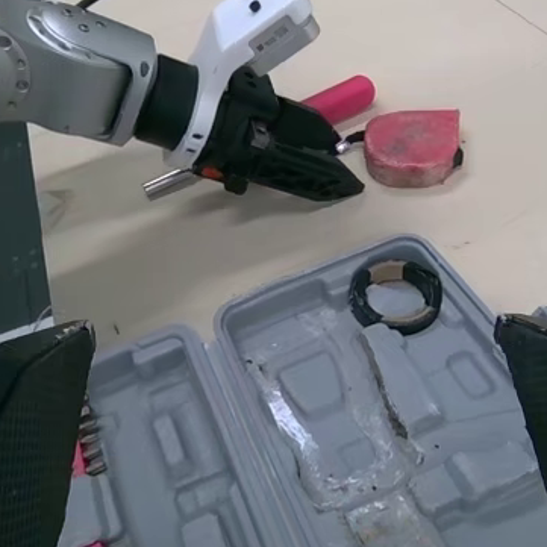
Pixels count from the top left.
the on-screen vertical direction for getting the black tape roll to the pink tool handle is up
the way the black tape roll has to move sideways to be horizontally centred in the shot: left.
